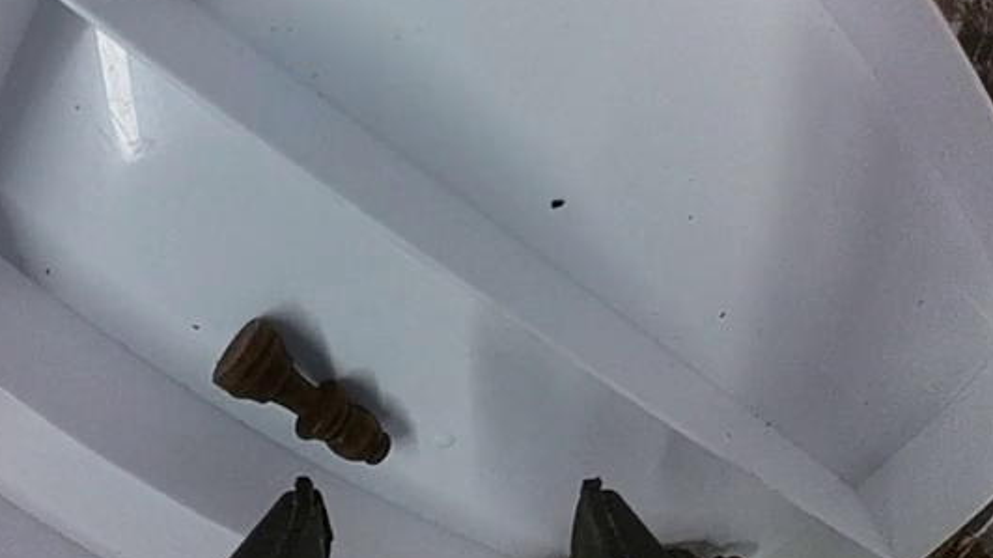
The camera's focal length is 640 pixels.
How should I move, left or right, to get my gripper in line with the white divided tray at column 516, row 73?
right

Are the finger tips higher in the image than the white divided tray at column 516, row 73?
no

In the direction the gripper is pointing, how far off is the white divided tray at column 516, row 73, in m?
0.05 meters

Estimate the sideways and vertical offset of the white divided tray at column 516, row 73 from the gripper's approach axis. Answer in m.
0.01 meters right, 0.06 meters up

